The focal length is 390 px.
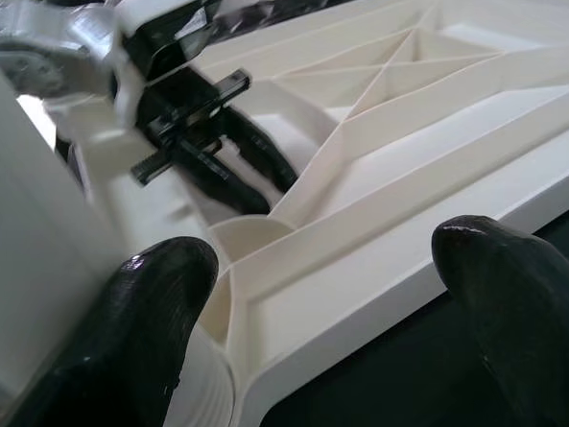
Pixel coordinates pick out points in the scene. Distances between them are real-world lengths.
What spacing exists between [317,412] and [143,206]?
16.0 centimetres

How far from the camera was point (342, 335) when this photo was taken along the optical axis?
150 millimetres

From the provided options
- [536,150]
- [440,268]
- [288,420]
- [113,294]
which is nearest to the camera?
[113,294]

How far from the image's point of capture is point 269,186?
0.861ft

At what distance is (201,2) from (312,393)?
0.18 metres

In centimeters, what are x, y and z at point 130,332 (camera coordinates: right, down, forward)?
(-2.4, 1.9, 6.1)

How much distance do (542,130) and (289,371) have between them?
7.12 inches

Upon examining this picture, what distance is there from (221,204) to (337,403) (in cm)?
13.8

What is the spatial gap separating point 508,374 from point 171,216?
19.2cm

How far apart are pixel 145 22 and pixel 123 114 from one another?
0.06 m

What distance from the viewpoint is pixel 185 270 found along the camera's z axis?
0.08 meters

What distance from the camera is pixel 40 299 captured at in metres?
0.07

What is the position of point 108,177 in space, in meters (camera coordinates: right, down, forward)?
(-0.120, -0.025, 0.266)

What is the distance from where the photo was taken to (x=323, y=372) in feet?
0.49

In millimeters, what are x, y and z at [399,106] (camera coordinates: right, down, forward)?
(77, -72, 259)

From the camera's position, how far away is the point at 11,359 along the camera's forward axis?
65 millimetres

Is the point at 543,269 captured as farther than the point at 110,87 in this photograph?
No

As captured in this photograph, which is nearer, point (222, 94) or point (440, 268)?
point (440, 268)

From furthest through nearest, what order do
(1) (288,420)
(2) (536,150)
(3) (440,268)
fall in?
(2) (536,150)
(1) (288,420)
(3) (440,268)

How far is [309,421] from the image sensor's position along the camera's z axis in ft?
0.45

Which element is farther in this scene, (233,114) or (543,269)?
(233,114)

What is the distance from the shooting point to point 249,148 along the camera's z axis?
0.836 ft

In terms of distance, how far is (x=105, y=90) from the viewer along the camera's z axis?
23.3 cm
